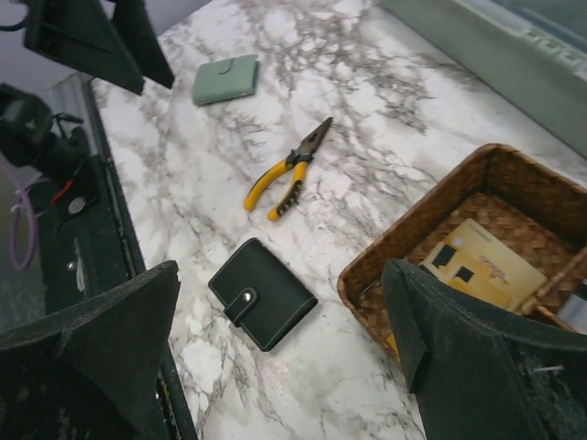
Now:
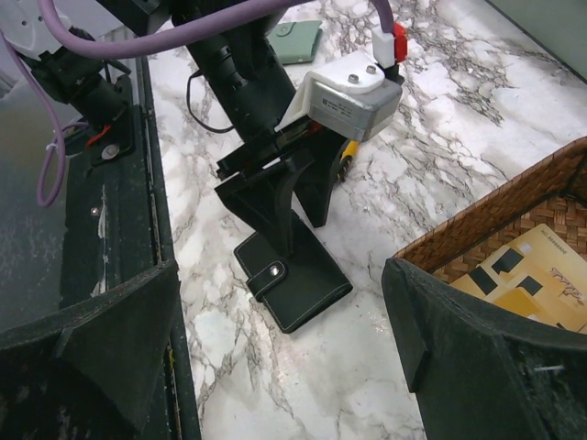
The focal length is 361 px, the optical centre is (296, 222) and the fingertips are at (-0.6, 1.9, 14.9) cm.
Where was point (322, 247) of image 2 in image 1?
[286, 268]
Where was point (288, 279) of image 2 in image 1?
[260, 301]
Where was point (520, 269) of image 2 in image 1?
[455, 261]
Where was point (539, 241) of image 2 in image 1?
[468, 234]
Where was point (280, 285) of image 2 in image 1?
[254, 308]
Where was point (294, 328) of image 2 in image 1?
[273, 345]
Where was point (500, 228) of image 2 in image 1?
[435, 227]
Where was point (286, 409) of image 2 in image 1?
[276, 419]
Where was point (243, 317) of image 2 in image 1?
[226, 343]
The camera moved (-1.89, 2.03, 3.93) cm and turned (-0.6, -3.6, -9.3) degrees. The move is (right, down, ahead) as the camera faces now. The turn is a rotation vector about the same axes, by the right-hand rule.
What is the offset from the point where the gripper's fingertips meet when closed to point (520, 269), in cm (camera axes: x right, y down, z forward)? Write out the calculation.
In image 1: (455, 261)
Lens distortion: small
With the camera's turn undone = (455, 261) rotated by (0.6, 3.6, 9.3) degrees = (474, 286)
Parallax in x = 474 - 520 = -46 px
Pixels from centre = 474 - 296 = 178 px
Depth = (focal length * move right - pixels from centre * move ahead) / parallax = (361 * (-1.89) - 178 * 3.93) / (-46) = (-682.29 - 699.54) / (-46) = -1381.83 / (-46) = 30.0 cm
Right of the camera ≈ 18.9 cm
Down from the camera ≈ 3.9 cm
Offset = (right, down, depth) - fingertips = (18.9, 3.9, 30.0) - (-0.6, 1.9, 14.9) = (19.5, 2.0, 15.1) cm
Between the fingers? no
